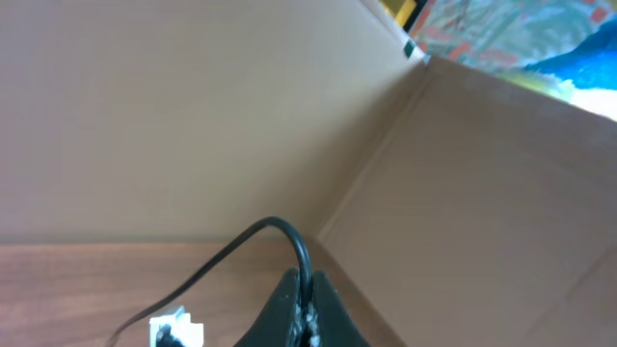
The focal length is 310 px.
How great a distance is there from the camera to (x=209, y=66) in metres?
0.622

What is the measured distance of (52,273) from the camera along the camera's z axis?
0.579 meters

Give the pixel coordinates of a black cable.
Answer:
(250, 231)

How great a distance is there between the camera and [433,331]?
89.3cm

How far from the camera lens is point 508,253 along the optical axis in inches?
31.47

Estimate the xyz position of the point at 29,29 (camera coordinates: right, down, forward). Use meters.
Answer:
(-0.398, -0.207, 0.441)

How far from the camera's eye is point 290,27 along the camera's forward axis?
67.4 centimetres

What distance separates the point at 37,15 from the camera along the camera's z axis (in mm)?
438

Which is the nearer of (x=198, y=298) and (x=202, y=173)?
(x=198, y=298)

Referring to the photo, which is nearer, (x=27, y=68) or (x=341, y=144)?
(x=27, y=68)

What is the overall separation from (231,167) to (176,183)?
0.448 feet

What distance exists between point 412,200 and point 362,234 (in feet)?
0.709

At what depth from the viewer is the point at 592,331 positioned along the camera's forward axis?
676 millimetres

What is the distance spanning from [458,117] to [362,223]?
0.464 metres

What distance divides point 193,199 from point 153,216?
98 mm

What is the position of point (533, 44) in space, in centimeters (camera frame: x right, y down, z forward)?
(159.9, -92.4, 220.2)

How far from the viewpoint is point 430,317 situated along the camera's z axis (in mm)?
904

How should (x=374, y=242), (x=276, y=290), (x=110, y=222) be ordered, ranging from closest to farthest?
(x=276, y=290)
(x=110, y=222)
(x=374, y=242)
